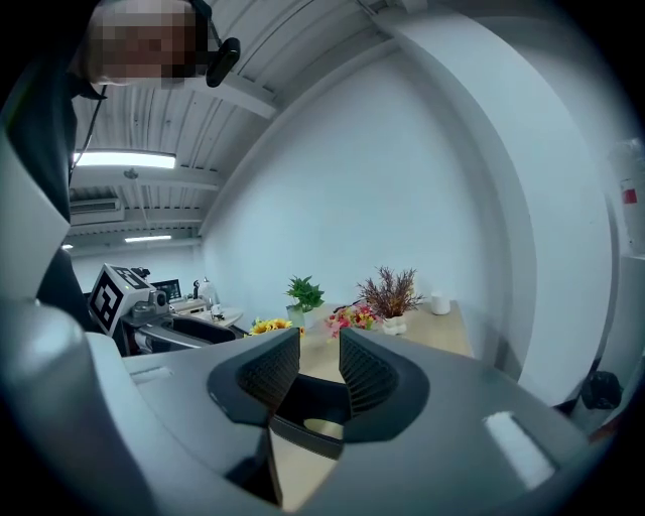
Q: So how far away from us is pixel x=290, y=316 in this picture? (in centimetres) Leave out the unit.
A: 75.0
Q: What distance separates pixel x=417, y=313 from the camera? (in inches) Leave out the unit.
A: 26.2
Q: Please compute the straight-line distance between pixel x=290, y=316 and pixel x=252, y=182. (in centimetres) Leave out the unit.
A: 194.6
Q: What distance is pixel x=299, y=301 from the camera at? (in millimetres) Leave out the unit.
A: 804
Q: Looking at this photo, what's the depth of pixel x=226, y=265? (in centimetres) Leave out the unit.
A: 260.7
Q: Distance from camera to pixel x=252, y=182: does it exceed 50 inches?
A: yes
